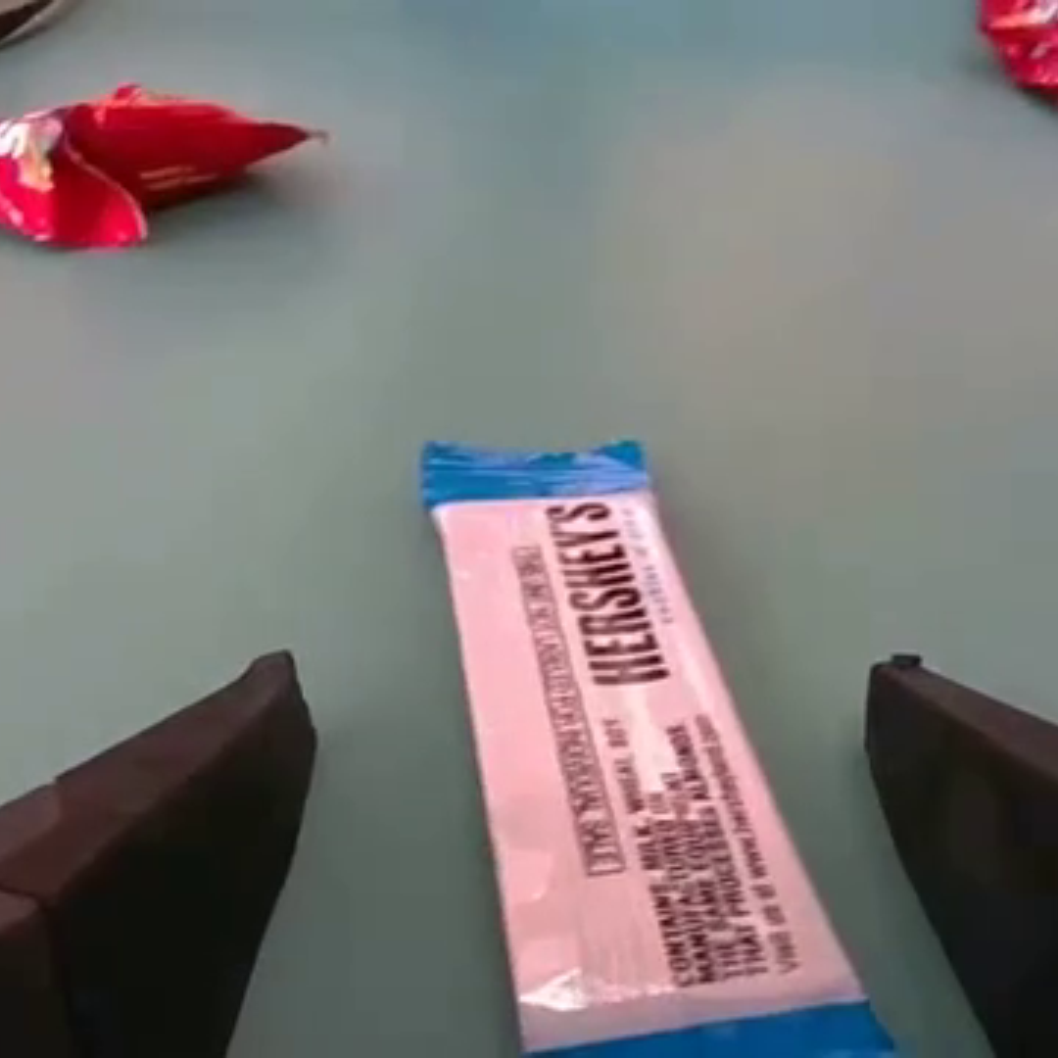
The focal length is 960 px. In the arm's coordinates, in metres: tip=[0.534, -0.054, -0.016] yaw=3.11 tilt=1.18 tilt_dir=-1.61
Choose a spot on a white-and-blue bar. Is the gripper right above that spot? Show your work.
White-and-blue bar: at (636, 759)
Going straight down, the gripper lands at: (589, 704)
Gap right in the image ≈ 0.004 m
Gap up in the image ≈ -0.010 m
Image right, in the arm's axes = (cos(yaw), sin(yaw)) = (cos(3.11), sin(3.11)) = (-1.000, 0.032)
Image up, in the arm's axes = (-sin(yaw), cos(yaw)) = (-0.032, -1.000)
Move = gap right * image right + gap up * image up = 0.004 * (-1.000, 0.032) + (-0.010) * (-0.032, -1.000) = (-0.004, 0.010) m
New position = tip + move = (0.534, -0.054) + (-0.004, 0.010) = (0.530, -0.044) m
Distance to move = sqrt((-0.004)^2 + 0.010^2) = 0.011 m
Lined up (within 0.02 m)? 0.011 < 0.02, so yes
